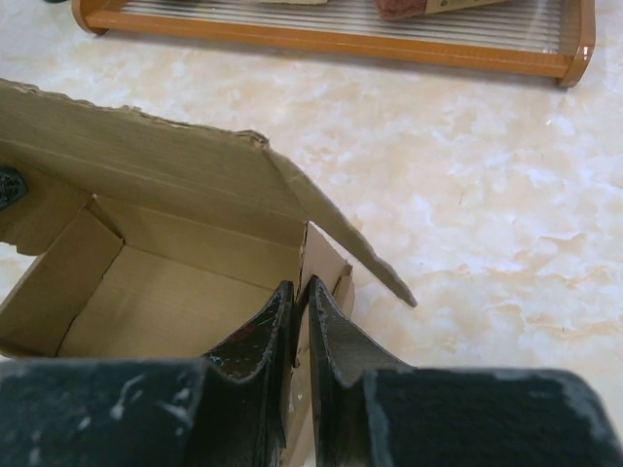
**the depth at pixel (210, 173) in cm? Return JSON.**
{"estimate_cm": 14.6}

**Calculate the distance from pixel (254, 184) to pixel (121, 53). In cm, please. Return JSON.**
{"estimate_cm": 36.9}

**quick check: pixel (121, 53) or pixel (6, 128) closer to cam? Return JSON.**
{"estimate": "pixel (6, 128)"}

**What's the depth of pixel (258, 437) in this frame in cm? Return JSON.**
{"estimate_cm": 5.7}

